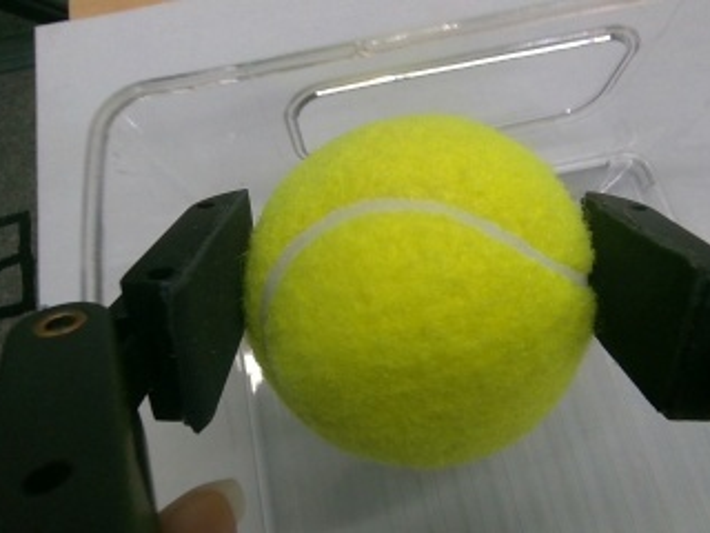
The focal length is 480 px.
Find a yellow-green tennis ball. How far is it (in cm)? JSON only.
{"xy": [420, 305], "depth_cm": 8.0}
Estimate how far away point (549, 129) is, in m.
0.174
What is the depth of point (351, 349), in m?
0.083
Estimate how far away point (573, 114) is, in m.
0.176
